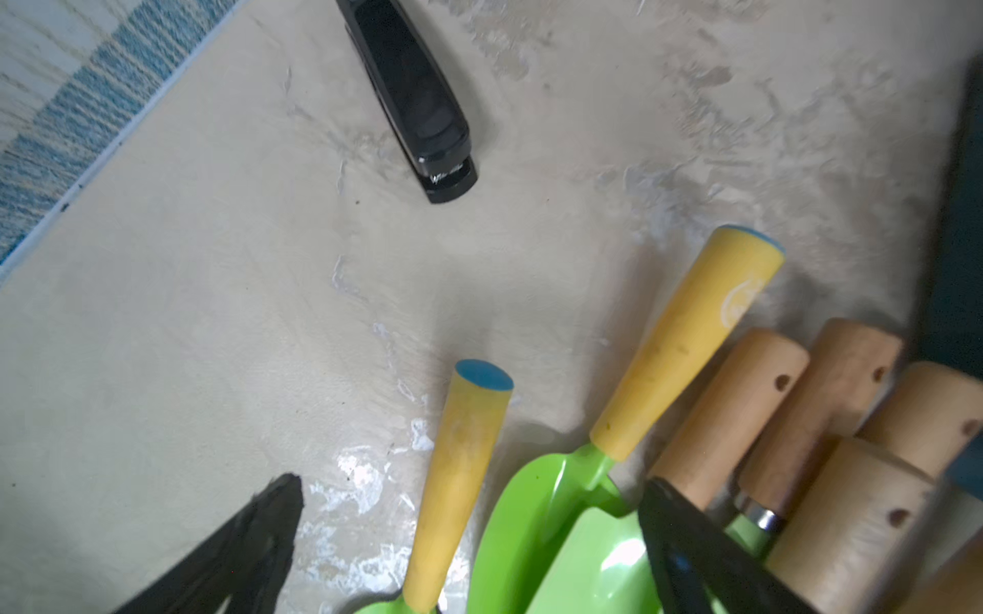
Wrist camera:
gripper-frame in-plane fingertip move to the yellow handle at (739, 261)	9.8 centimetres right, 4.2 centimetres up
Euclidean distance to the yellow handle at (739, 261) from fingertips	12.1 centimetres
